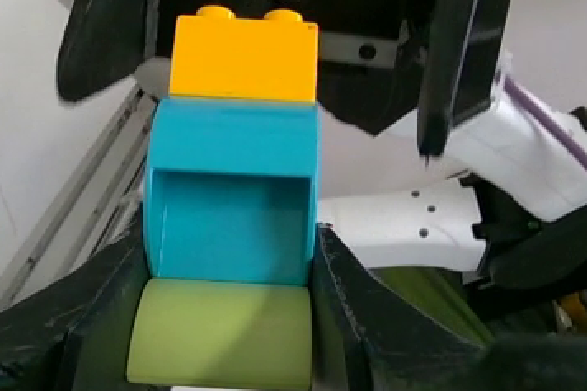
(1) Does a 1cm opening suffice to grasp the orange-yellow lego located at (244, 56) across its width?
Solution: No
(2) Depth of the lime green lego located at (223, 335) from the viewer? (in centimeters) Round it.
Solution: ~12cm
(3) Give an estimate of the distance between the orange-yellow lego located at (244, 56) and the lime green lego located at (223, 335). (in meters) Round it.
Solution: ~0.06m
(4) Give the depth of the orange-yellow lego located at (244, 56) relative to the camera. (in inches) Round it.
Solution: ~5in
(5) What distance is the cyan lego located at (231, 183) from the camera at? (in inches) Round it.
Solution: ~5in
